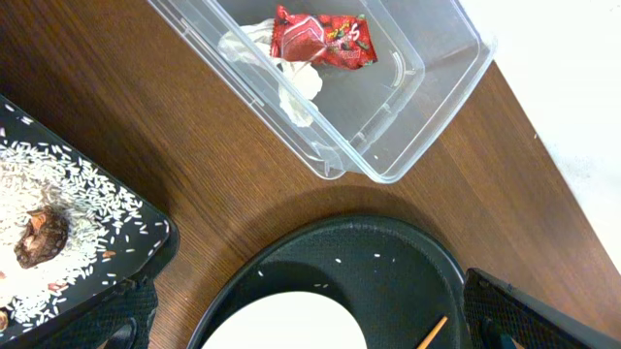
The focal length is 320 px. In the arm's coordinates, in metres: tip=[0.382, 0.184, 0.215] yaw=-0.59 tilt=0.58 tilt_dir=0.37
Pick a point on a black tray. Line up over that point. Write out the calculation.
Black tray: at (22, 129)
Where the gripper would land: (228, 210)
Gap right in the image ≈ -0.157 m
Gap up in the image ≈ 0.067 m
Image right, in the arm's axes = (cos(yaw), sin(yaw)) = (cos(-0.59), sin(-0.59)) = (0.831, -0.556)
Image up, in the arm's axes = (-sin(yaw), cos(yaw)) = (0.556, 0.831)
Move = gap right × image right + gap up × image up = -0.157 × (0.831, -0.556) + 0.067 × (0.556, 0.831) = (-0.093, 0.143) m
New position = tip + move = (0.382, 0.184) + (-0.093, 0.143) = (0.289, 0.327) m
Length of the move = √((-0.093)² + 0.143²) = 0.171 m
Lined up to begin with (within 0.02 m)? 0.171 ≥ 0.02, so no
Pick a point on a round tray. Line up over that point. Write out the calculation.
Round tray: at (363, 260)
Where the gripper would land: (228, 210)
Gap right in the image ≈ 0.150 m
Gap up in the image ≈ -0.060 m
Image right, in the arm's axes = (cos(yaw), sin(yaw)) = (cos(-0.59), sin(-0.59)) = (0.831, -0.556)
Image up, in the arm's axes = (-sin(yaw), cos(yaw)) = (0.556, 0.831)
Move = gap right × image right + gap up × image up = 0.150 × (0.831, -0.556) + (-0.060) × (0.556, 0.831) = (0.091, -0.133) m
New position = tip + move = (0.382, 0.184) + (0.091, -0.133) = (0.473, 0.051) m
Length of the move = √(0.091² + (-0.133)²) = 0.161 m
Lined up to begin with (within 0.02 m)? 0.161 ≥ 0.02, so no
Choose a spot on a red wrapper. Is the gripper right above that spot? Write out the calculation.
Red wrapper: at (322, 39)
Where the gripper would land: (228, 210)
Gap right in the image ≈ 0.081 m
Gap up in the image ≈ 0.166 m
Image right, in the arm's axes = (cos(yaw), sin(yaw)) = (cos(-0.59), sin(-0.59)) = (0.831, -0.556)
Image up, in the arm's axes = (-sin(yaw), cos(yaw)) = (0.556, 0.831)
Move = gap right × image right + gap up × image up = 0.081 × (0.831, -0.556) + 0.166 × (0.556, 0.831) = (0.160, 0.093) m
New position = tip + move = (0.382, 0.184) + (0.160, 0.093) = (0.542, 0.277) m
Length of the move = √(0.160² + 0.093²) = 0.185 m
Lined up (within 0.02 m)? 0.185 ≥ 0.02, so no
